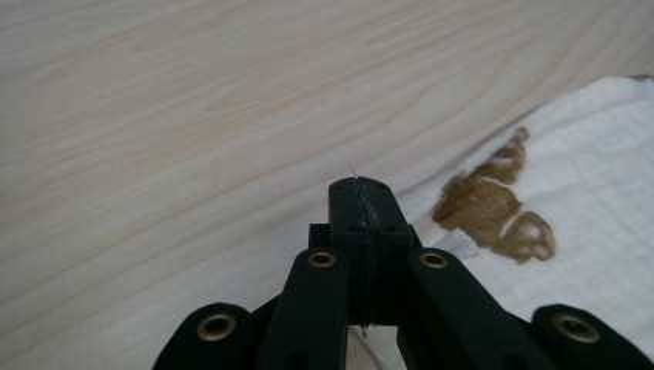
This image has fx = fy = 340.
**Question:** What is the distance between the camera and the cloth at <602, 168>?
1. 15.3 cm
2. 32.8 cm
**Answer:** 1

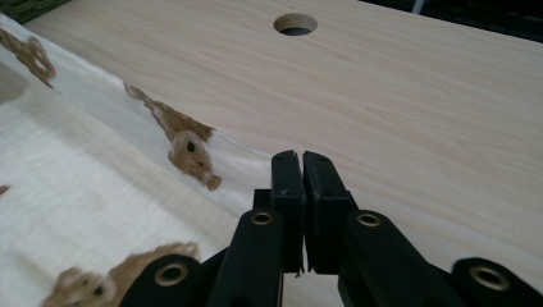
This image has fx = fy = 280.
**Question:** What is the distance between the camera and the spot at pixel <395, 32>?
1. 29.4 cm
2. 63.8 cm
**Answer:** 1

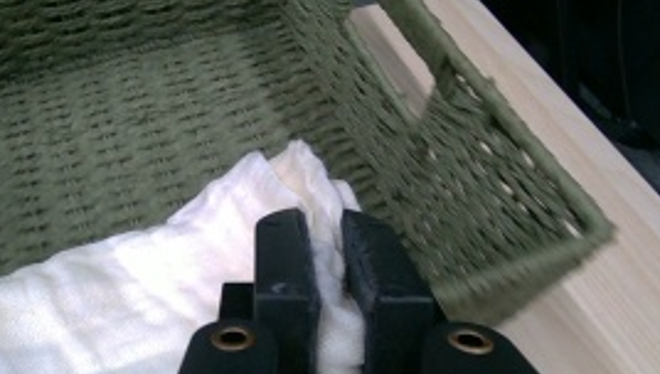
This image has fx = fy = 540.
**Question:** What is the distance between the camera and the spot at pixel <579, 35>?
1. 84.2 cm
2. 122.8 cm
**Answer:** 2

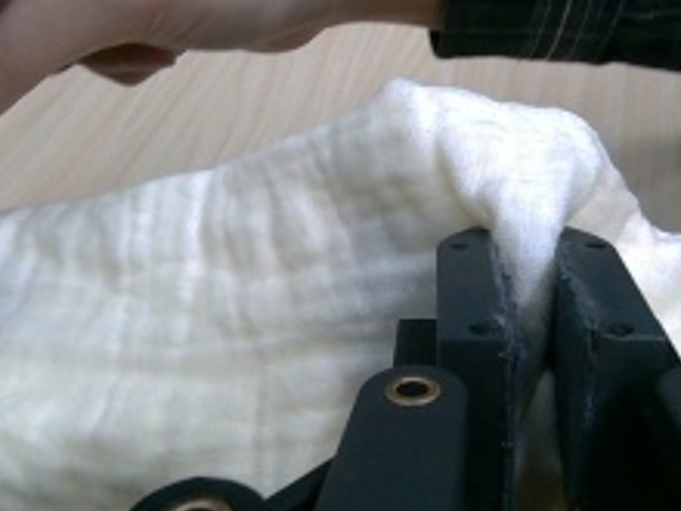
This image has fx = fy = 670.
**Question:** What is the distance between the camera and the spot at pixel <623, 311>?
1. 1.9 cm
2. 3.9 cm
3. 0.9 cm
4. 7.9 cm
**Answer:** 4

